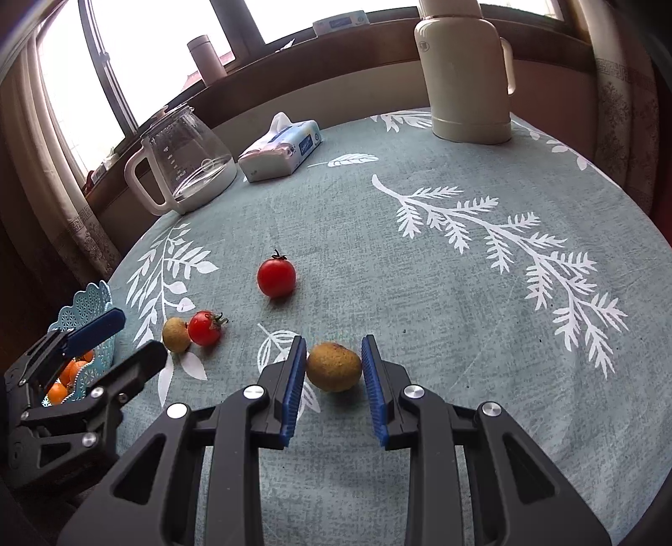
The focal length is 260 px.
Question: Distance of the tomato seen at (276, 275) from the lens?
Answer: 7.1 in.

Question: the depth at the brown-yellow fruit seen at (332, 366)?
Answer: 4.4 in.

Question: How wide is the tomato seen at (276, 275) from the gripper's point of view?
Answer: 1.2 in.

Question: What's the depth of the tissue pack in this frame?
Answer: 13.4 in.

